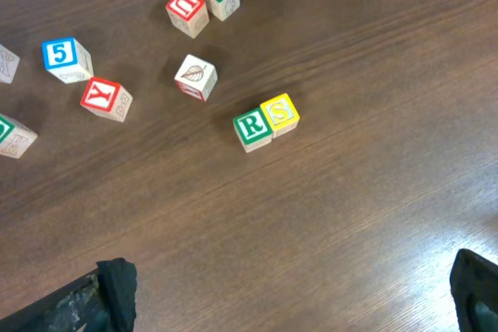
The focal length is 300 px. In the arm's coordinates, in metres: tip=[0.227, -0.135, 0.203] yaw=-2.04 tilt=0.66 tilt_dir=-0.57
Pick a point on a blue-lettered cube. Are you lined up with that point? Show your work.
Blue-lettered cube: at (66, 56)
Going straight down, the gripper lands at: (266, 243)
Gap right in the image ≈ -0.199 m
Gap up in the image ≈ 0.177 m
Image right, in the arm's axes = (cos(yaw), sin(yaw)) = (cos(-2.04), sin(-2.04)) = (-0.452, -0.892)
Image up, in the arm's axes = (-sin(yaw), cos(yaw)) = (0.892, -0.452)
Move = gap right × image right + gap up × image up = -0.199 × (-0.452, -0.892) + 0.177 × (0.892, -0.452) = (0.248, 0.098) m
Target = tip + move = (0.227, -0.135) + (0.248, 0.098) = (0.475, -0.037) m
Distance to move = √(0.248² + 0.098²) = 0.267 m
Lined up (within 0.02 m)? 0.267 ≥ 0.02, so no
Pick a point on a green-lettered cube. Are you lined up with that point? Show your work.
Green-lettered cube: at (251, 125)
Going straight down, the gripper lands at: (266, 243)
Gap right in the image ≈ -0.017 m
Gap up in the image ≈ 0.113 m
Image right, in the arm's axes = (cos(yaw), sin(yaw)) = (cos(-2.04), sin(-2.04)) = (-0.452, -0.892)
Image up, in the arm's axes = (-sin(yaw), cos(yaw)) = (0.892, -0.452)
Move = gap right × image right + gap up × image up = -0.017 × (-0.452, -0.892) + 0.113 × (0.892, -0.452) = (0.108, -0.036) m
Target = tip + move = (0.227, -0.135) + (0.108, -0.036) = (0.335, -0.171) m
Distance to move = √(0.108² + (-0.036)²) = 0.114 m
Lined up (within 0.02 m)? 0.114 ≥ 0.02, so no
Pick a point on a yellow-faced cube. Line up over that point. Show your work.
Yellow-faced cube: at (280, 112)
Going straight down, the gripper lands at: (266, 243)
Gap right in the image ≈ 0.010 m
Gap up in the image ≈ 0.128 m
Image right, in the arm's axes = (cos(yaw), sin(yaw)) = (cos(-2.04), sin(-2.04)) = (-0.452, -0.892)
Image up, in the arm's axes = (-sin(yaw), cos(yaw)) = (0.892, -0.452)
Move = gap right × image right + gap up × image up = 0.010 × (-0.452, -0.892) + 0.128 × (0.892, -0.452) = (0.110, -0.067) m
Target = tip + move = (0.227, -0.135) + (0.110, -0.067) = (0.337, -0.202) m
Distance to move = √(0.110² + (-0.067)²) = 0.129 m
Lined up before the move (within 0.02 m)? 0.129 ≥ 0.02, so no
